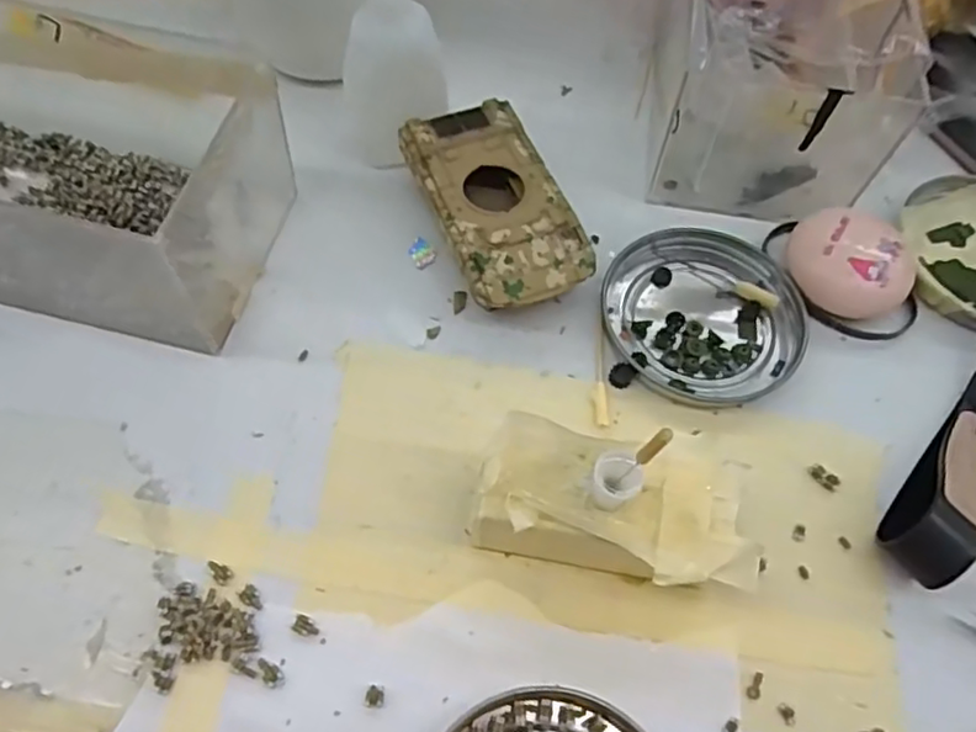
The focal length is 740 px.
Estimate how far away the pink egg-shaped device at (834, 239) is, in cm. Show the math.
Edge pixels: (792, 220), (890, 339)
Physical size ≈ 6.2 cm
Size in the image = sqrt((890 - 792)^2 + (339 - 220)^2) = 154 px
Distance from the camera = focal length * physical size / size in the image = 740 * 6.2 / 154 = 29.8 cm
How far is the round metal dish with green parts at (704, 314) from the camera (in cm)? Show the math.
Edge pixels: (600, 317), (807, 317)
Physical size ≈ 8.3 cm
Size in the image = 807 - 600 = 207 px
Distance from the camera = focal length * physical size / size in the image = 740 * 8.3 / 207 = 29.7 cm
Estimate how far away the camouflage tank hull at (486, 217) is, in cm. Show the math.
Edge pixels: (454, 112), (547, 300)
Physical size ≈ 8.6 cm
Size in the image = sqrt((547 - 454)^2 + (300 - 112)^2) = 210 px
Distance from the camera = focal length * physical size / size in the image = 740 * 8.6 / 210 = 30.3 cm
